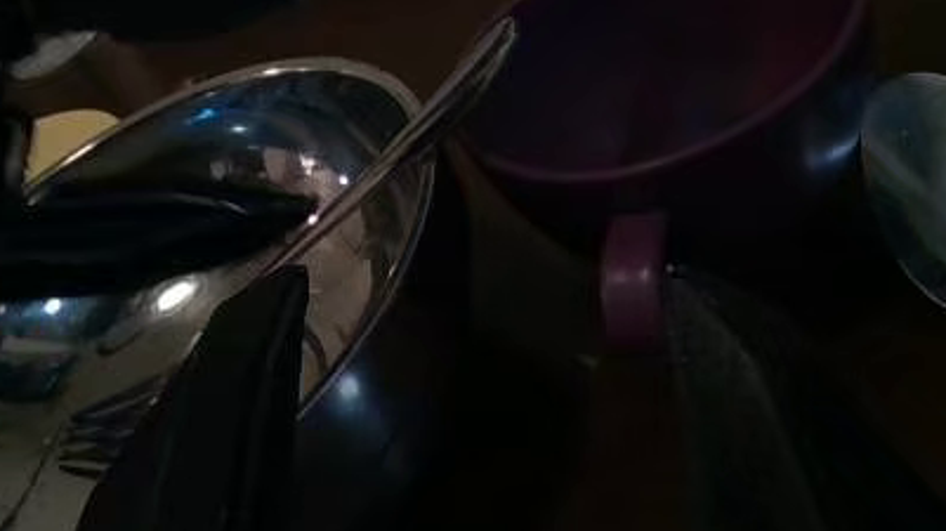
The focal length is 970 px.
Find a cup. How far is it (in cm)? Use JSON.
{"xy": [671, 112], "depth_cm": 24.4}
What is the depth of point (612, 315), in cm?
16.2
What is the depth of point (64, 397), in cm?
25.8
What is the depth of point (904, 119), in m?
0.196
